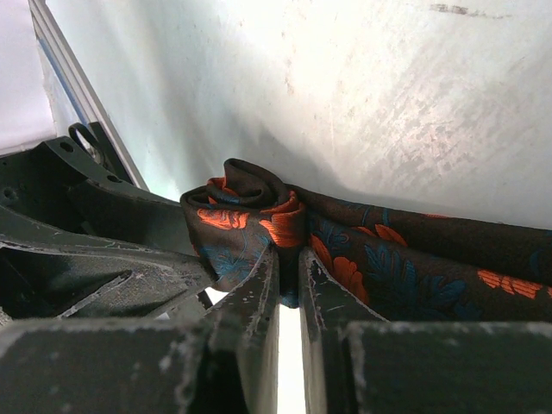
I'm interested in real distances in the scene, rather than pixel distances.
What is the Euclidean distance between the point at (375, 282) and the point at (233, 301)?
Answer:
5.1 cm
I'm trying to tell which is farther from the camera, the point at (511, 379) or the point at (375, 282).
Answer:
the point at (375, 282)
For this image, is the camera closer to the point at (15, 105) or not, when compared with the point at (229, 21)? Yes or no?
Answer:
no
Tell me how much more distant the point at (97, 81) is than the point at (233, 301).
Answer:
25.3 cm
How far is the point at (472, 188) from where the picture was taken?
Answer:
9.5 cm
